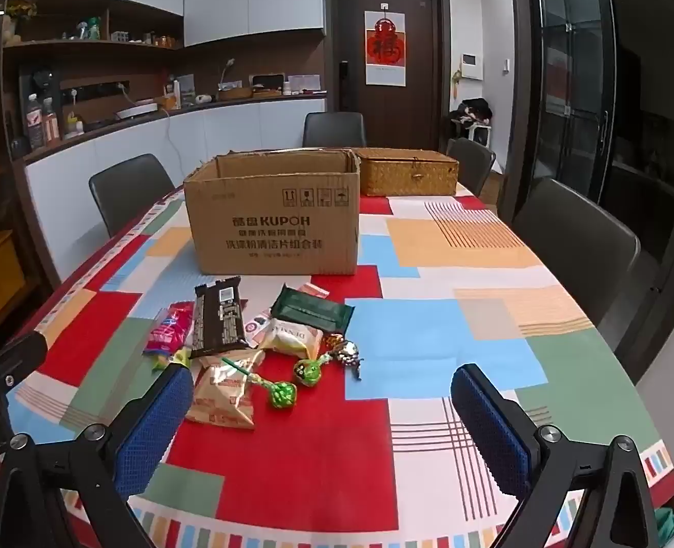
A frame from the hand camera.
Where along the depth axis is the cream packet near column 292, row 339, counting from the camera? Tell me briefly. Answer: 306 millimeters or so.
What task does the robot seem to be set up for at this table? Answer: Packing snacks into a box
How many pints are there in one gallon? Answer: There are eight pints in one gallon.
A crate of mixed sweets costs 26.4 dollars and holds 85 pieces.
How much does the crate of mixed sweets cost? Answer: The crate of mixed sweets costs 26.4 dollars.
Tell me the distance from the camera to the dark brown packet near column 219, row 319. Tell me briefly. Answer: Its depth is about 319 millimeters.
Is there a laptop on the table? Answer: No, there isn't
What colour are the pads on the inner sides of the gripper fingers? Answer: The gripper pads are blue.
